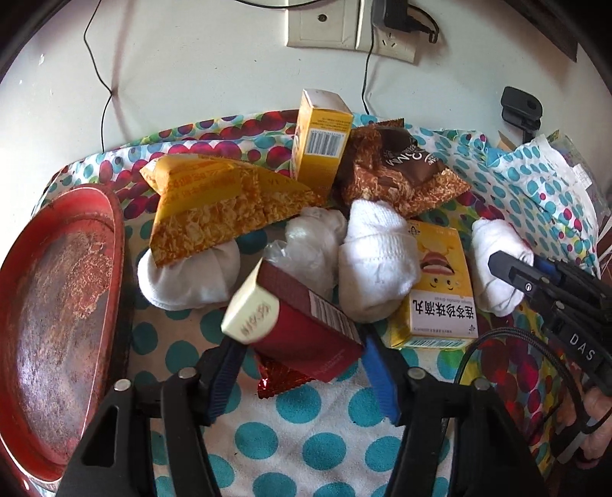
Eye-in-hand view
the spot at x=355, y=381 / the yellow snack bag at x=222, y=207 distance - 0.126 m
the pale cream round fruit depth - Can't see any pale cream round fruit
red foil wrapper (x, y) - x=279, y=379
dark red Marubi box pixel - x=298, y=325
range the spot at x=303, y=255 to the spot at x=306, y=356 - 0.050 m
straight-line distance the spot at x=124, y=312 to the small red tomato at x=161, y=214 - No small red tomato in view
